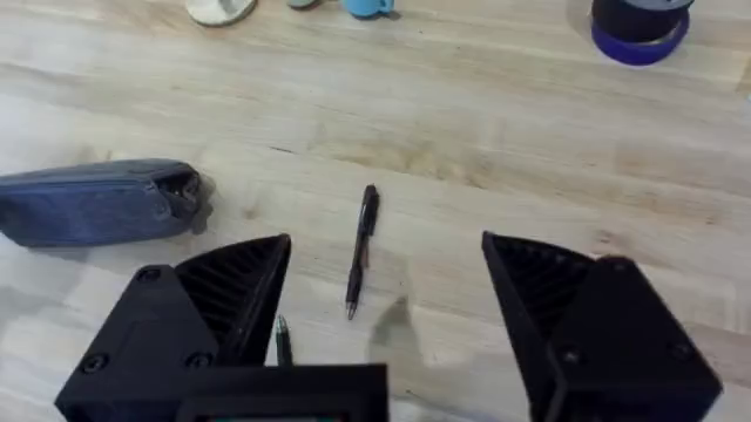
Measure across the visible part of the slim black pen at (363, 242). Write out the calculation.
Physical size ≈ 14.3 cm
Edge pixels: (350, 319), (373, 185)
Size in the image = √((373 - 350)² + (319 - 185)²) = 136 px
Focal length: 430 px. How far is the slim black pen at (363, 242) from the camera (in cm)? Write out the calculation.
Distance = focal length × physical size / size in the image = 430 × 14.3 / 136 = 45.2 cm
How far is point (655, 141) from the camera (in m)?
0.460
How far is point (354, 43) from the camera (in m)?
0.544
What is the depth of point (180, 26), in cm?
58.4
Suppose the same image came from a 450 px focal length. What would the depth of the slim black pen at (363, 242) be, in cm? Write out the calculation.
Distance = focal length × physical size / size in the image = 450 × 14.3 / 136 = 47.3 cm
